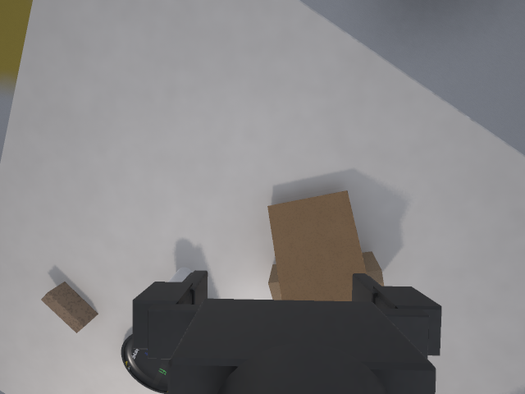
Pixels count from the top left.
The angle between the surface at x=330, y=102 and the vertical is 90 deg.
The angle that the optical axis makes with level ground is 71 deg.
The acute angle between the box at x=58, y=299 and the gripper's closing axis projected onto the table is 47 deg.
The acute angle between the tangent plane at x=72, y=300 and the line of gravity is 0 deg.
